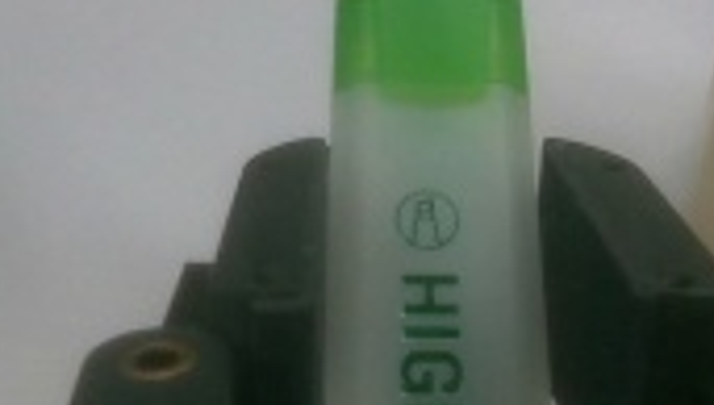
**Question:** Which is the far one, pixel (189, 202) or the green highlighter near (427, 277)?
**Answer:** Pixel (189, 202) is more distant.

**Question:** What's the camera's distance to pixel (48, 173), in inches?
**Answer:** Approximately 10.4 in.

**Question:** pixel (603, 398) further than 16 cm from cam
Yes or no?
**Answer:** No.

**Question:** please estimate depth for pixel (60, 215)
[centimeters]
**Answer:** Its depth is about 25.4 cm.

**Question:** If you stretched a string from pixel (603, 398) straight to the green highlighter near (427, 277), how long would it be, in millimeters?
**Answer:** Best guess: 19 mm.

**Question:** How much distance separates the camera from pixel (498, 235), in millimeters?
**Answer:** 87 mm, roughly.

